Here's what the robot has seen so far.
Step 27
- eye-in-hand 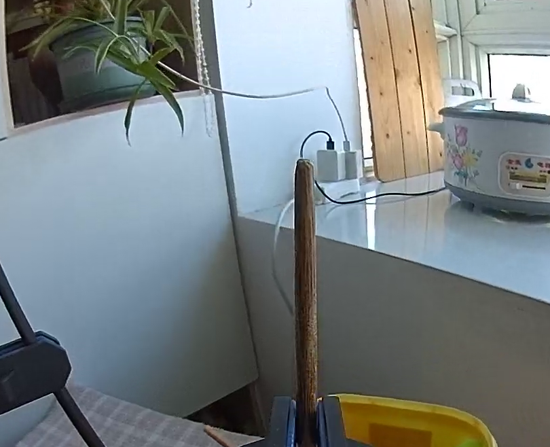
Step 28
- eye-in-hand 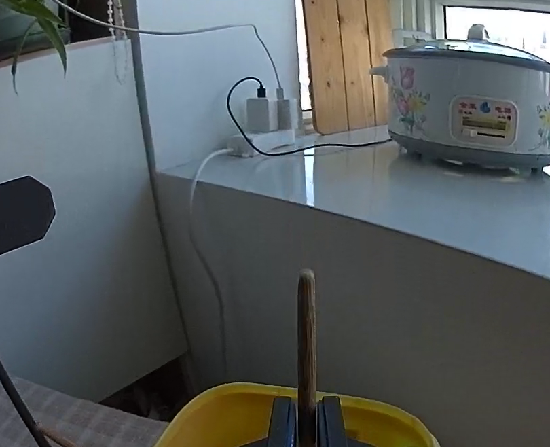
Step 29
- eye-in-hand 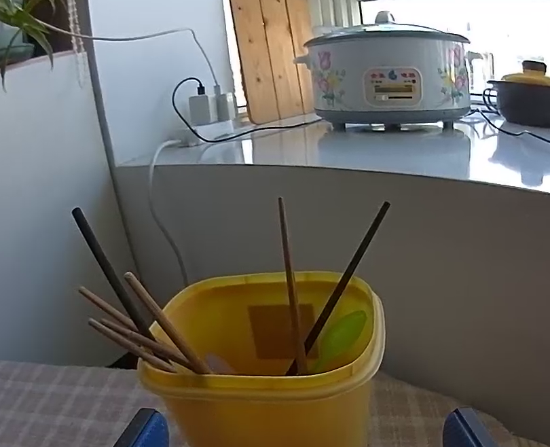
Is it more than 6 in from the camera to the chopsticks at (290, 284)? yes
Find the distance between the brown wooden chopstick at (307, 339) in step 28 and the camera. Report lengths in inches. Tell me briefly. That's 4.3 in.
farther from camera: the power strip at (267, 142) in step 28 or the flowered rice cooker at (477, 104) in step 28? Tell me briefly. The power strip lies farther out.
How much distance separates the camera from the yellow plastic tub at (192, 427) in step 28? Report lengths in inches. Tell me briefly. Maybe 8.3 in.
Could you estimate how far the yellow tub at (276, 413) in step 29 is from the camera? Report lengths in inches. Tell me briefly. The yellow tub at (276, 413) in step 29 sits about 7.8 in away.
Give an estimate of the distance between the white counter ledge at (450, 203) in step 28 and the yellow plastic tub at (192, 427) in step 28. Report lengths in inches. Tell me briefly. Around 11.4 in, point to point.
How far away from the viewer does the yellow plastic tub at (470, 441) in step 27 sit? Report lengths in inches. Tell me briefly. I'd estimate 9.0 in.
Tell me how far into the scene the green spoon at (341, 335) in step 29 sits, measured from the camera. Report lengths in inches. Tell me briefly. That's 10.5 in.
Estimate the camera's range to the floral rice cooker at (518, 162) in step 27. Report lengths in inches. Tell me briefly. Maybe 18.6 in.
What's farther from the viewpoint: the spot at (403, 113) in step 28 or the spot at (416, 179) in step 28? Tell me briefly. I'd go with the spot at (403, 113) in step 28.
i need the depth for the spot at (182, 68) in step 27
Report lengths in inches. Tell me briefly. About 23.2 in from the camera.
